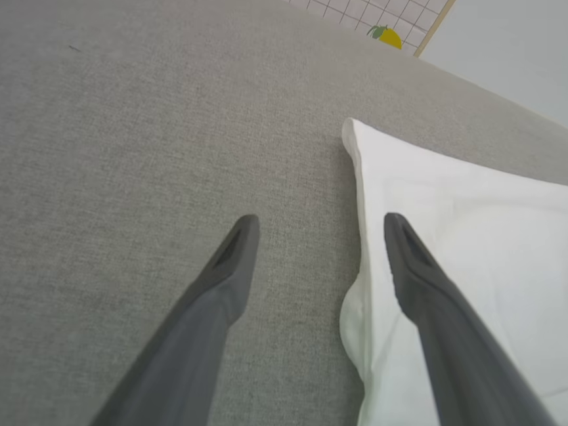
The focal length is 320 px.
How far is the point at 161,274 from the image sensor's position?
0.510ft

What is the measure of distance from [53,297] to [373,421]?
150mm

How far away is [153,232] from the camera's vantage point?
0.533 ft

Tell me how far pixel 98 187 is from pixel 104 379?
0.289 feet

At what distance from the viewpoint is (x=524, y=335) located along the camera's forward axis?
0.193 metres

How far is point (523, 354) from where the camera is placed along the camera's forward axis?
7.36 inches

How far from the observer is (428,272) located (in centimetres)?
7.8

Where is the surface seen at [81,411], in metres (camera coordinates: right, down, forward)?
(-0.077, 0.075, 0.125)

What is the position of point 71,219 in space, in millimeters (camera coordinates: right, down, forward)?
(-98, 3, 154)

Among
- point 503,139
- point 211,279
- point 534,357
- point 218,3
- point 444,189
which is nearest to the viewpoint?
point 211,279

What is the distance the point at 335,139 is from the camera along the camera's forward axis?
23.4 cm

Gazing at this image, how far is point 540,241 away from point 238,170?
0.239m

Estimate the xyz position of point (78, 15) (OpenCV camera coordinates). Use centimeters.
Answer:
(-14.7, -14.2, 22.9)

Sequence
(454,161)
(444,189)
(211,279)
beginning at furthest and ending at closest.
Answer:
(454,161), (444,189), (211,279)

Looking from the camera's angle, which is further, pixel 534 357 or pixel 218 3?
pixel 218 3

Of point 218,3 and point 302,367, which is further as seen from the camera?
point 218,3

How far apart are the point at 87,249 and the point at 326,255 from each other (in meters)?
0.119

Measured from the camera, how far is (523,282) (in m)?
0.212

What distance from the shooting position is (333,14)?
0.825 metres

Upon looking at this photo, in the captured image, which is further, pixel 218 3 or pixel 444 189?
pixel 218 3

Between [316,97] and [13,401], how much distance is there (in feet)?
0.814

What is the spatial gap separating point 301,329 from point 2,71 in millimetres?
218

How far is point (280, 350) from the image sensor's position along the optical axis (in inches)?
6.19
